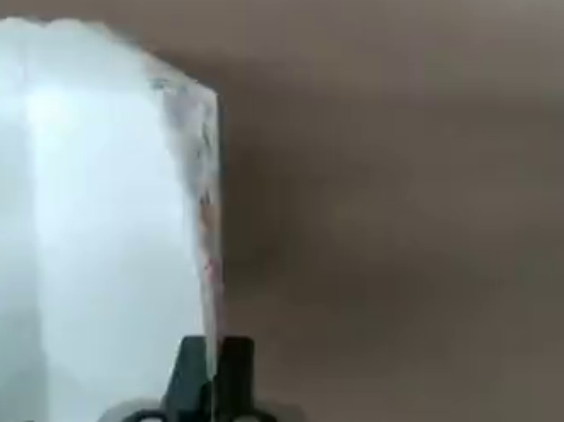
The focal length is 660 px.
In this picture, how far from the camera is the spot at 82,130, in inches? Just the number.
6.6
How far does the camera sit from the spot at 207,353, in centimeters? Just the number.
14.5
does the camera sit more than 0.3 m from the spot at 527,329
nope
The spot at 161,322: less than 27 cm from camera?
yep
